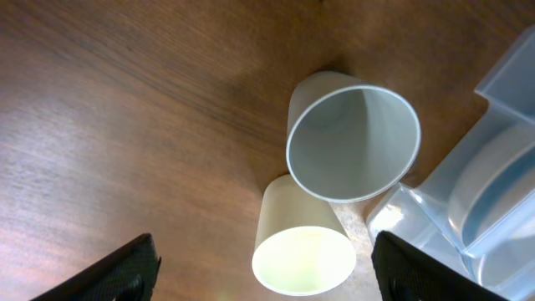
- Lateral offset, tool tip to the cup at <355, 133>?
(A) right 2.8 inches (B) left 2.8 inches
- A
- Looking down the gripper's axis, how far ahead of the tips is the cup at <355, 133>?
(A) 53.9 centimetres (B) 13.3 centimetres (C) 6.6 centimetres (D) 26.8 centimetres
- B
